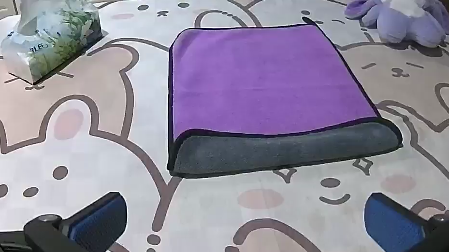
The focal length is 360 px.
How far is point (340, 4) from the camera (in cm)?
79.7
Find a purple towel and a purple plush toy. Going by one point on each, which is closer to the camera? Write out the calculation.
Purple towel: at (255, 98), depth ~ 51.0 cm
Purple plush toy: at (403, 13), depth ~ 64.6 cm
Depths: 51.0 < 64.6
Answer: purple towel
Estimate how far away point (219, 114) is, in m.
0.48
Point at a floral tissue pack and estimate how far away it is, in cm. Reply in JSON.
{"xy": [57, 26], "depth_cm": 52.1}
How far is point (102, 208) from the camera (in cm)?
11.5
